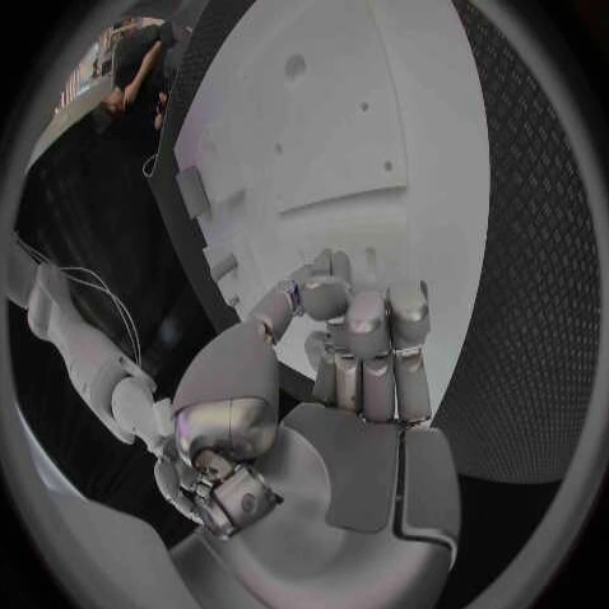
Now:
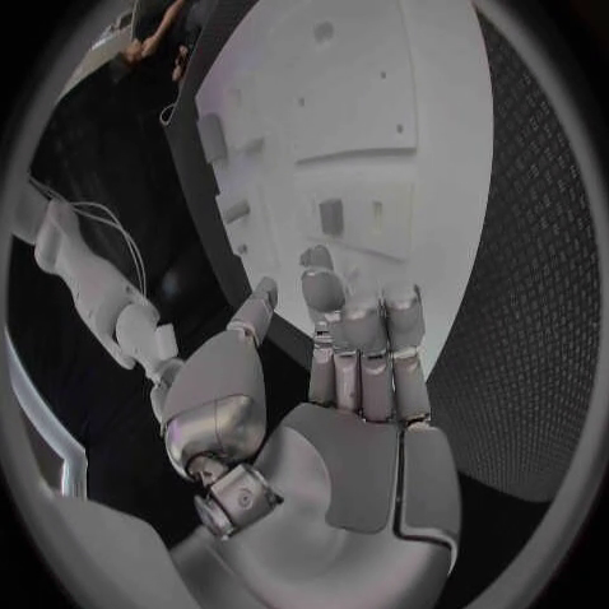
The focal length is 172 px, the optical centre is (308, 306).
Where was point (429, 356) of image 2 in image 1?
[438, 382]
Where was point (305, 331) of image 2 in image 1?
[303, 373]
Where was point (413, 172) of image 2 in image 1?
[405, 209]
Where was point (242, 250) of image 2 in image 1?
[235, 301]
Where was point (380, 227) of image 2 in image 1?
[375, 273]
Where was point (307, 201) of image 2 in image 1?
[296, 253]
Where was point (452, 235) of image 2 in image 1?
[452, 267]
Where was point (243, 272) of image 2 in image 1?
[239, 321]
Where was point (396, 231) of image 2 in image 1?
[393, 274]
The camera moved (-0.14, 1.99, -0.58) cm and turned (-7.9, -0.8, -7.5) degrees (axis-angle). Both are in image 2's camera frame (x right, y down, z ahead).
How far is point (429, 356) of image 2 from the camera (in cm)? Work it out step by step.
Match in image 1: (438, 382)
Lens distortion: too large to triangulate
Estimated depth ≈ 14.6 cm
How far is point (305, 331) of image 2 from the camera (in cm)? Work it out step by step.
Match in image 1: (303, 373)
Lens distortion: too large to triangulate
Estimated depth ≈ 31.4 cm
